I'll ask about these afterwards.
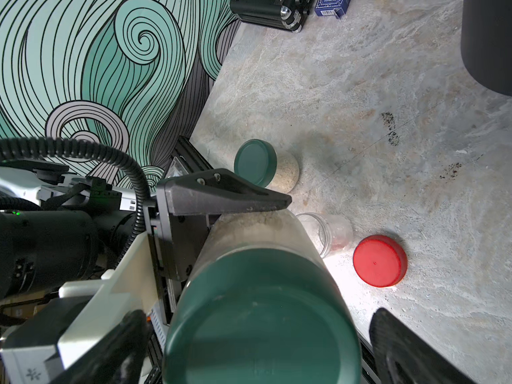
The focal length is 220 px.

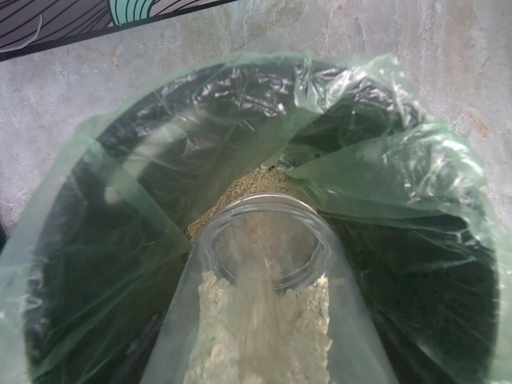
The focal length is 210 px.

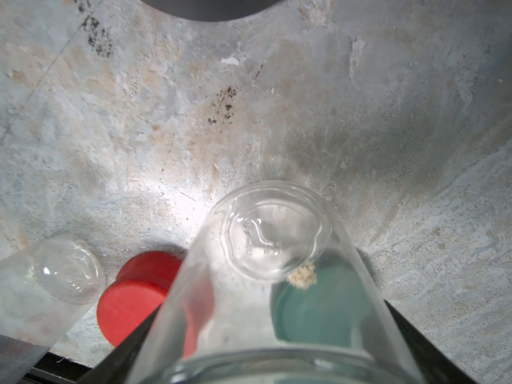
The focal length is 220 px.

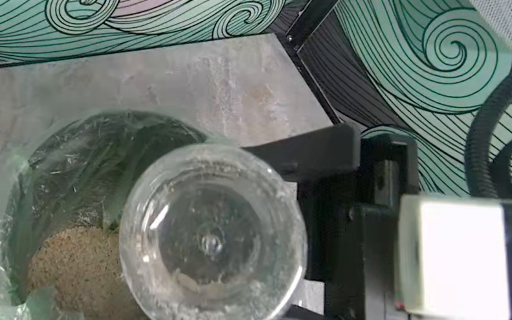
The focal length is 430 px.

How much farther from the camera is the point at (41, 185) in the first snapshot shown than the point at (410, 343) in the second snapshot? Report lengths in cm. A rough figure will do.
18 centimeters
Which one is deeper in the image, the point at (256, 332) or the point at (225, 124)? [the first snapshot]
the point at (225, 124)
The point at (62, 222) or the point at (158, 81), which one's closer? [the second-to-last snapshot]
the point at (158, 81)
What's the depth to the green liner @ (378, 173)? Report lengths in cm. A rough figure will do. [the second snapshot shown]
11 centimeters
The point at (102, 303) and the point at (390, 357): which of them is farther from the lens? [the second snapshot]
the point at (102, 303)
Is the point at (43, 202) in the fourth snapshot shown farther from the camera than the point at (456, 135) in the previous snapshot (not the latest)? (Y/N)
Y
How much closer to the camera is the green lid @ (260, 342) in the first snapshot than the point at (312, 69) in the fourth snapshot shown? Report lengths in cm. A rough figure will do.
86 centimeters
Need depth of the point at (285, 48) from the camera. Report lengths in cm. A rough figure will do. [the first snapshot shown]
51 centimeters
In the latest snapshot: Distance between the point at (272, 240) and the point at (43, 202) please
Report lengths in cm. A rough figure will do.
22 centimeters
